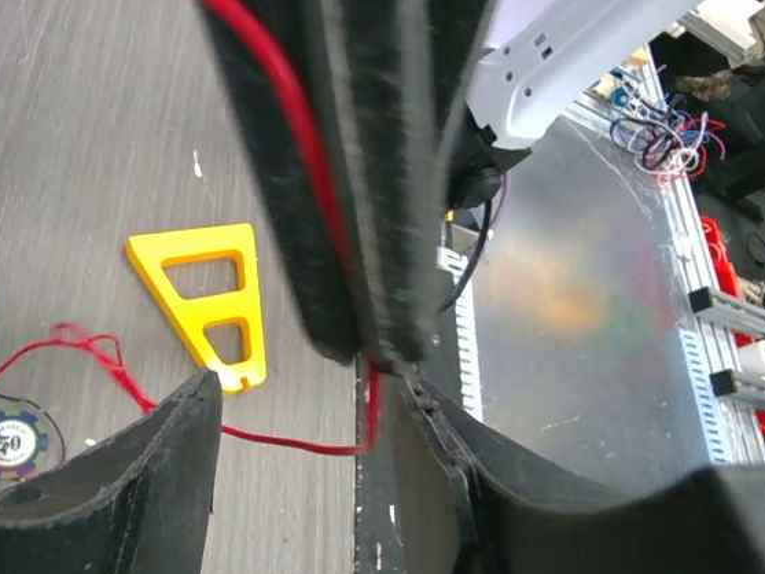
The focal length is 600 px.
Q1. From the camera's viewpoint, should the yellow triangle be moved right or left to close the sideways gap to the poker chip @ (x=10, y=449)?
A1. left

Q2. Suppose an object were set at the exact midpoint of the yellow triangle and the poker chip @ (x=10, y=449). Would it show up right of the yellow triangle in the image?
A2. no

